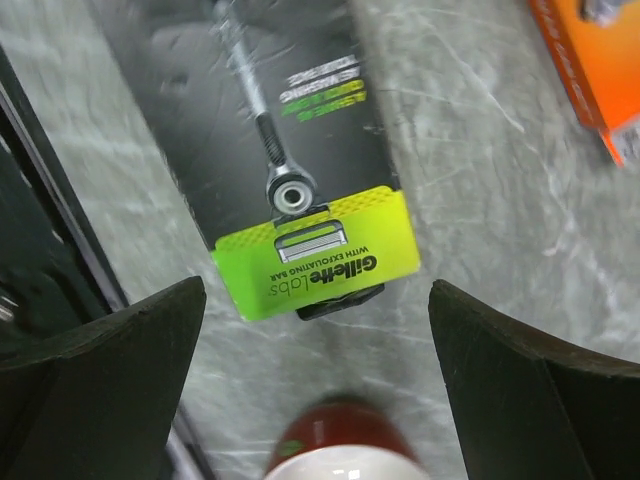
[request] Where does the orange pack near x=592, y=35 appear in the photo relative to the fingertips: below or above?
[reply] above
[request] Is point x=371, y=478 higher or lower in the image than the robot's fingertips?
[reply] lower
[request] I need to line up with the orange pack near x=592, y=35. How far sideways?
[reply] 132 millimeters right
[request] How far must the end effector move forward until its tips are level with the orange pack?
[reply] 114 millimeters
